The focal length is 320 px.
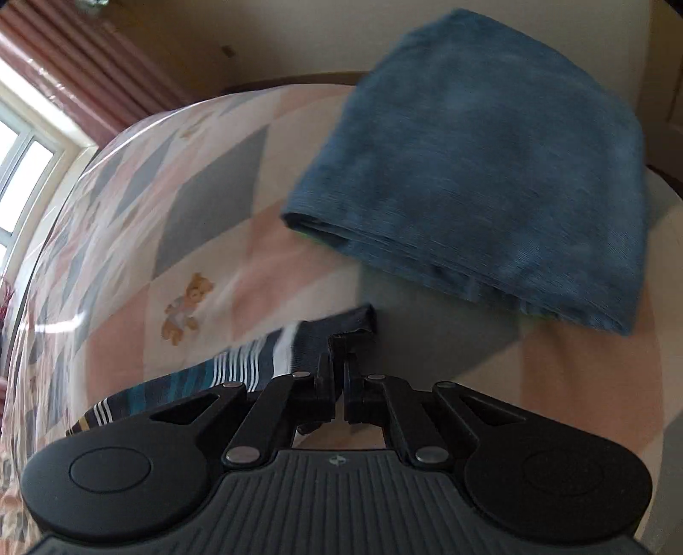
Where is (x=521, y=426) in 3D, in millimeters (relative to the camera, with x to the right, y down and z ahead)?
(42, 32, 62)

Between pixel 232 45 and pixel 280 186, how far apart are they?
1.801 meters

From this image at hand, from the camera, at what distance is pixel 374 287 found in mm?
234

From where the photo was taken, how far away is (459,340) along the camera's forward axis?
0.200m

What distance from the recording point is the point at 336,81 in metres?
1.412

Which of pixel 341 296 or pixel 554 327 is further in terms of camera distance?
pixel 341 296

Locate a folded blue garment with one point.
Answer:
(491, 162)

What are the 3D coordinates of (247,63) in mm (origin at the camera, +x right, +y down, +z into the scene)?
(-583, -1400, 1520)

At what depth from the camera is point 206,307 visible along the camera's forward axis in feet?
0.937

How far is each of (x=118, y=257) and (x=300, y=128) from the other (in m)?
0.306

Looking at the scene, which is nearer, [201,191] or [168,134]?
[201,191]

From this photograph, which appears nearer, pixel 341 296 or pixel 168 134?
pixel 341 296

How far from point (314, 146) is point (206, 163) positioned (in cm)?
16.5

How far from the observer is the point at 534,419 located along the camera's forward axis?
0.066 m

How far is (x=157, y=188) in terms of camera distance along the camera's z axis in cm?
40.6

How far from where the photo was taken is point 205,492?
0.045 m

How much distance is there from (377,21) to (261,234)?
123.7 cm

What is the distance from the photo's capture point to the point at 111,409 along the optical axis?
27.6 cm
